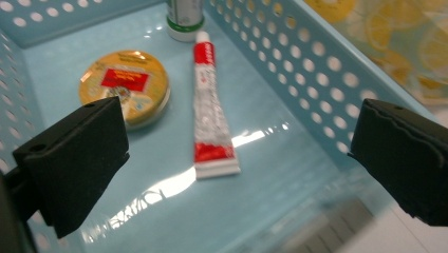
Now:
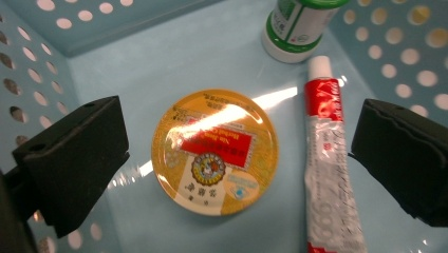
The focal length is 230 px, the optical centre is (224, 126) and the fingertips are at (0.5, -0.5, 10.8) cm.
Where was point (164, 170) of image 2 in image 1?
[87, 98]
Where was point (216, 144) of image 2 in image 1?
[125, 81]
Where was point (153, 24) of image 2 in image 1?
[91, 26]
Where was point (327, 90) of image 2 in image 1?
[203, 48]
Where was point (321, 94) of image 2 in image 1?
[200, 50]
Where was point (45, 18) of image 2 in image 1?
[6, 17]
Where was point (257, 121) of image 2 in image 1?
[153, 66]
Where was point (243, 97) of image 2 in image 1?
[144, 53]
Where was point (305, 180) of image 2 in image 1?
[193, 106]
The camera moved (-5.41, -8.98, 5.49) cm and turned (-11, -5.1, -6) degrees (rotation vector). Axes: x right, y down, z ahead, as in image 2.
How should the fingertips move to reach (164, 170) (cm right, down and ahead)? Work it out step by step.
Same point in image 1: (87, 98)
Lens distortion: small
Corrected for the turn = (87, 98) rotated by (11, 5.1, 6) degrees = (114, 41)
Shift in y = 41 - 170 = -129 px
Pixels from centre = 41 - 126 = -85 px
Depth = (focal length * move down - pixels from centre * move ahead) / shift = (230 * (-8.98) - (-85) * 5.49) / (-129) = (-2065.4 - (-466.65)) / (-129) = -1598.75 / (-129) = 12.4 cm
Right of the camera = (x - centre x) * depth / focal length = (164 - 224) * 12.4 / 230 = -3.2 cm
Down from the camera = (y - centre y) * depth / focal length = (170 - 126) * 12.4 / 230 = 2.4 cm
Offset = (right, down, depth) - fingertips = (-3.2, 2.4, 12.4) - (0.5, -0.5, 10.8) = (-3.7, 2.9, 1.6) cm
Is that point where the fingertips would close? no
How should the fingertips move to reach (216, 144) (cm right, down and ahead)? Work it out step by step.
Same point in image 1: (125, 81)
Lens distortion: small
Corrected for the turn = (125, 81) rotated by (11, 5.1, 6) degrees = (151, 26)
Shift in y = 26 - 144 = -118 px
Pixels from centre = 26 - 126 = -100 px
Depth = (focal length * move down - pixels from centre * move ahead) / shift = (230 * (-8.98) - (-100) * 5.49) / (-118) = (-2065.4 - (-549)) / (-118) = -1516.4 / (-118) = 12.9 cm
Right of the camera = (x - centre x) * depth / focal length = (216 - 224) * 12.9 / 230 = -0.4 cm
Down from the camera = (y - centre y) * depth / focal length = (144 - 126) * 12.9 / 230 = 1.0 cm
Offset = (right, down, depth) - fingertips = (-0.4, 1.0, 12.9) - (0.5, -0.5, 10.8) = (-0.9, 1.5, 2.1) cm
Is that point where the fingertips would close? no
